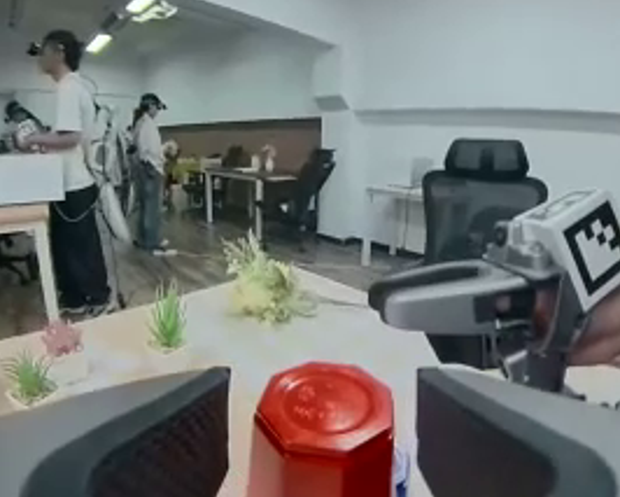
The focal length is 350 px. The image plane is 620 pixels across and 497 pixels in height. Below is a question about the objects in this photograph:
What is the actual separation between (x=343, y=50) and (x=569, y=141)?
229.8 cm

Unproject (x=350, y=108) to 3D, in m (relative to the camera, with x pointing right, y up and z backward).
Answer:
(0.422, 1.448, -3.432)

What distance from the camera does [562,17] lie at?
197.3 centimetres

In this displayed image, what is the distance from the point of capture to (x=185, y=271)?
2.918m

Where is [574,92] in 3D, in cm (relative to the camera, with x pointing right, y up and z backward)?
(201.5, 113.9, -210.2)

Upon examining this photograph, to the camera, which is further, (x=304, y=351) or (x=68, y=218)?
(x=68, y=218)

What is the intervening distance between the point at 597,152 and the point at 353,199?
231.7cm

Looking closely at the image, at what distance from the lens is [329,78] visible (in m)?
3.356

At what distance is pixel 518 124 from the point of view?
2.504m

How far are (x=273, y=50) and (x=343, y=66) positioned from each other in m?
1.369

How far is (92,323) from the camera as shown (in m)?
0.586

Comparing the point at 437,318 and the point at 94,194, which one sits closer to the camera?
the point at 437,318

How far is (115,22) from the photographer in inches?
155.05

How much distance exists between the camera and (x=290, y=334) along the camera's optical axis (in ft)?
2.003

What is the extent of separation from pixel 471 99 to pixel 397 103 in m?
0.731

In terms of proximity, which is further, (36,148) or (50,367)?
(36,148)

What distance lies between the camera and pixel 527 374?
0.237 metres

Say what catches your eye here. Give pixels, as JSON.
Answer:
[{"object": "red cup", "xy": [325, 460]}]
